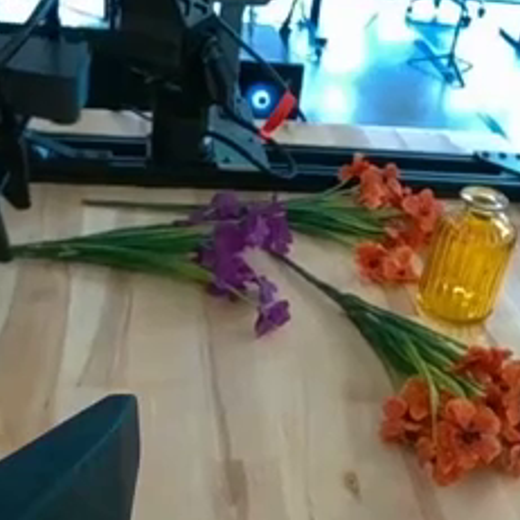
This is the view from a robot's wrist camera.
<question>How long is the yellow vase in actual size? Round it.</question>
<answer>4 inches</answer>
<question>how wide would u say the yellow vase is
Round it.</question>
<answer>2 inches</answer>
